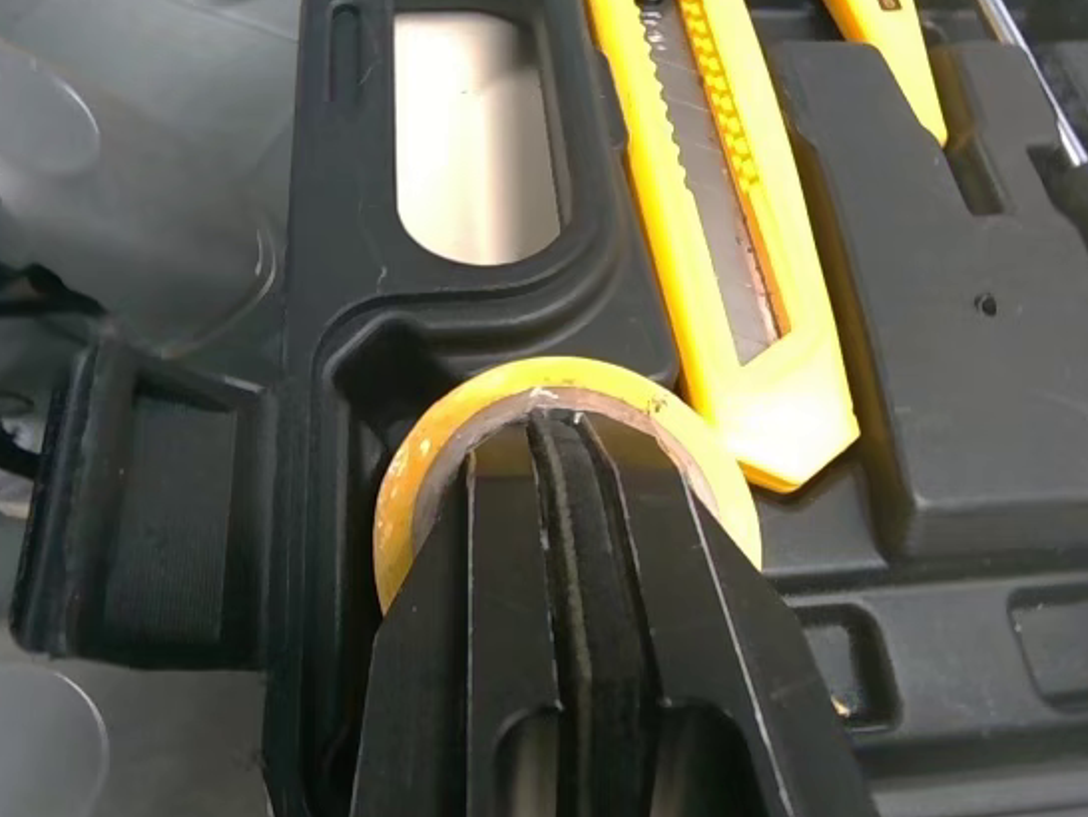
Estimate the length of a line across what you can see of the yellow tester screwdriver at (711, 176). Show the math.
Real span ~ 2.8 cm
Opposite edges: (635, 196), (792, 155)
Apparent span = sqrt((792 - 635)**2 + (196 - 155)**2) = 162 px
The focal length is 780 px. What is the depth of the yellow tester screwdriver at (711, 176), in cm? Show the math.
Distance = focal length * real span / apparent span = 780 * 2.8 / 162 = 13.5 cm
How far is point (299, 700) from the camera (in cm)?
8.7
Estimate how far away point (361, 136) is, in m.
0.120
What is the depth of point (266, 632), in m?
0.089
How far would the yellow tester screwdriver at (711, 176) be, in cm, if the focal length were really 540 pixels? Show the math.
Distance = focal length * real span / apparent span = 540 * 2.8 / 162 = 9.3 cm
